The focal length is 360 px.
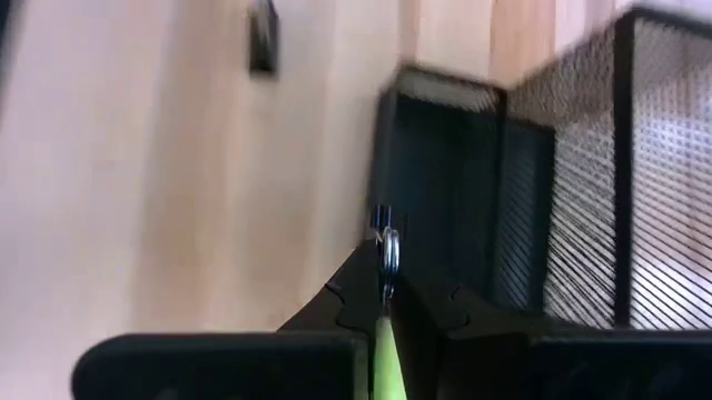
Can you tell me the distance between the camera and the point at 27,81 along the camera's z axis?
152 mm

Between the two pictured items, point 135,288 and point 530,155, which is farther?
point 530,155

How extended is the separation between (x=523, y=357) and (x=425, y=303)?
0.106ft

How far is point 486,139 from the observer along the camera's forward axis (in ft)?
0.643

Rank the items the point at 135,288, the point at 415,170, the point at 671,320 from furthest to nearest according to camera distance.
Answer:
the point at 671,320 > the point at 415,170 > the point at 135,288

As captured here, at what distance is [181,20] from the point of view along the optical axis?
16.8 centimetres

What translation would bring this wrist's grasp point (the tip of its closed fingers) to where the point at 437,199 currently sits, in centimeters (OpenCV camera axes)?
(3.2, -1.7, 7.7)

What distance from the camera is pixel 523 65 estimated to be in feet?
0.676

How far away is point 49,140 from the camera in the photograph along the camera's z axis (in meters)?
0.152

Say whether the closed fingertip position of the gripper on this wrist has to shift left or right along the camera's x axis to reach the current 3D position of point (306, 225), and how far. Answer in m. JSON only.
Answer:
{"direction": "left", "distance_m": 0.033}

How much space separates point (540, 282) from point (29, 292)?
0.779ft

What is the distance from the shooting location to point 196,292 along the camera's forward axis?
0.160 m

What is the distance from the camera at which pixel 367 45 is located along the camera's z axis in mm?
187

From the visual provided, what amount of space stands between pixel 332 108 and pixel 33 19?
0.438 ft

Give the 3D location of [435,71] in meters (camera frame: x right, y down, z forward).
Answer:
(0.043, -0.067, 0.193)

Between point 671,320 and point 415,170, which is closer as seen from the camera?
point 415,170

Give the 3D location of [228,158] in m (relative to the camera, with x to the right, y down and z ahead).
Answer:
(-0.058, -0.018, 0.167)

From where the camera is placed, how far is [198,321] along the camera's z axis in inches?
6.26

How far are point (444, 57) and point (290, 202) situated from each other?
0.114 m

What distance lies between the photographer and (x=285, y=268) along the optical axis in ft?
0.553

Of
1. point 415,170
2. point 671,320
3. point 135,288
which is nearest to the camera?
point 135,288

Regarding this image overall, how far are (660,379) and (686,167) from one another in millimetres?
260

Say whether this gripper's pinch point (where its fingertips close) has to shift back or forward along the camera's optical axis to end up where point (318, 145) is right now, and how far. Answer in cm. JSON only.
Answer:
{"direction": "forward", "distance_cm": 6.7}

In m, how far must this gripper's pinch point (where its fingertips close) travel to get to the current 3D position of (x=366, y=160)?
0.081

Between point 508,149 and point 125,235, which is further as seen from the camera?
point 508,149

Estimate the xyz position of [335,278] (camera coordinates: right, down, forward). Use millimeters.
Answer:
(-4, 18, 79)
